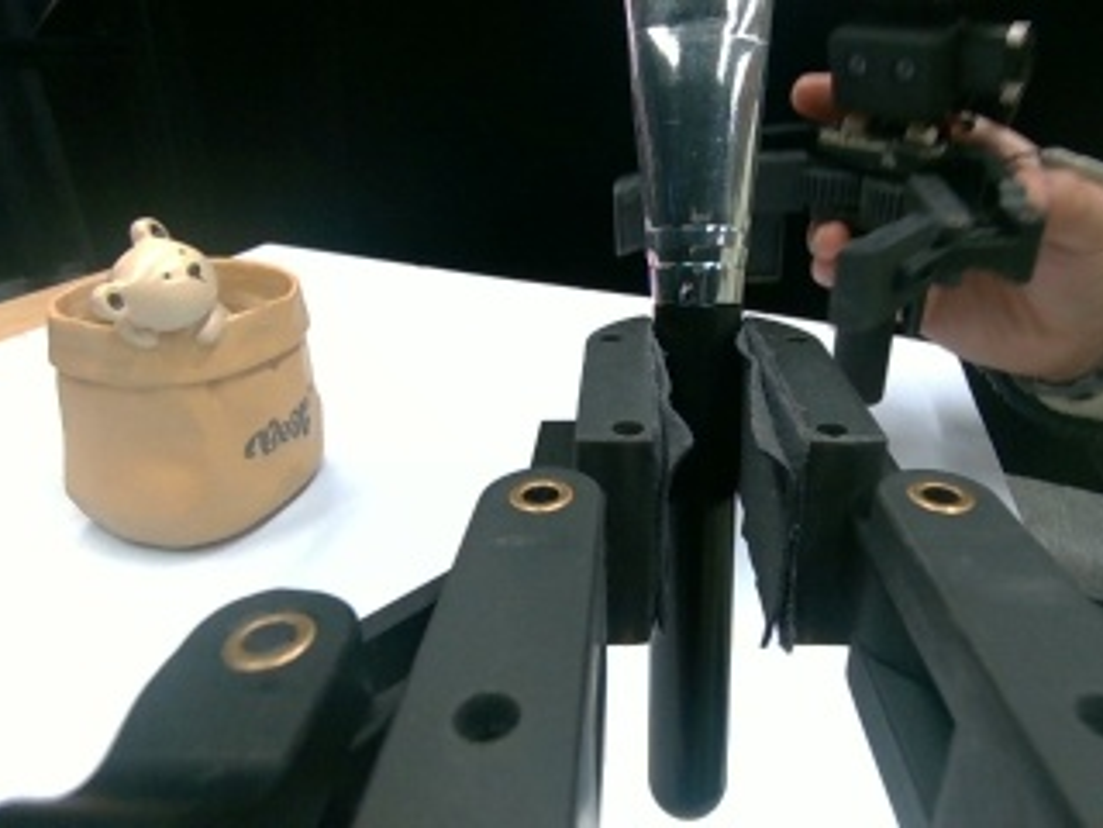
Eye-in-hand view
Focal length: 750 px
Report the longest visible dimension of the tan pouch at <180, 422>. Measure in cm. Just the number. 10.4
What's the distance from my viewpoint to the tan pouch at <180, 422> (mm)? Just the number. 235
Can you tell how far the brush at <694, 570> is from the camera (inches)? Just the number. 3.9
